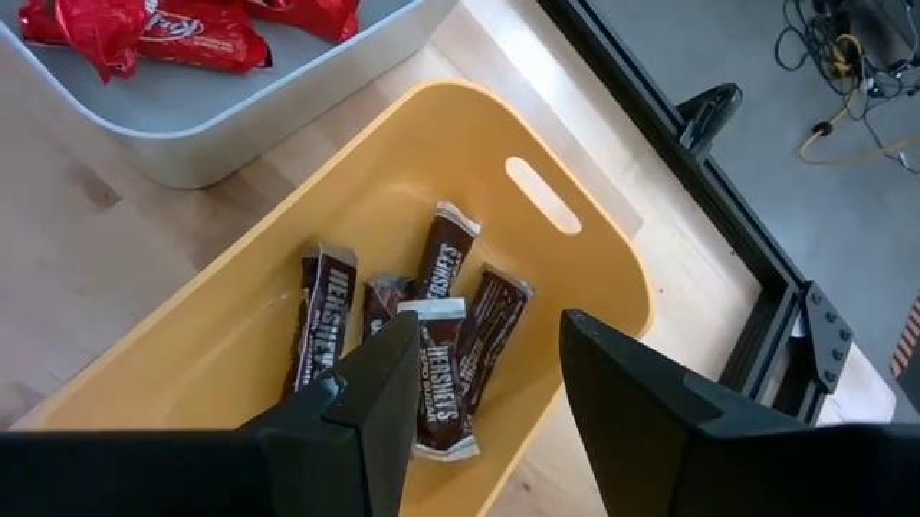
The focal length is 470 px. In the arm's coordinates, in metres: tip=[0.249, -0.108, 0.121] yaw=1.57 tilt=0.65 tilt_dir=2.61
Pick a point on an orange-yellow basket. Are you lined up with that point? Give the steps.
Orange-yellow basket: at (575, 273)
Going straight down, the gripper lands at: (381, 341)
Error right in the image ≈ 0.086 m
Error up in the image ≈ 0.032 m
Image right, in the arm's axes = (cos(yaw), sin(yaw)) = (cos(1.57), sin(1.57)) = (0.001, 1.000)
Image up, in the arm's axes = (-sin(yaw), cos(yaw)) = (-1.000, 0.001)
Move = error right × image right + error up × image up = 0.086 × (0.001, 1.000) + 0.032 × (-1.000, 0.001) = (-0.032, 0.086) m
Goal = tip + move = (0.249, -0.108) + (-0.032, 0.086) = (0.217, -0.022) m
Length of the move = √((-0.032)² + 0.086²) = 0.092 m
Lined up (within 0.02 m)? 0.092 ≥ 0.02, so no
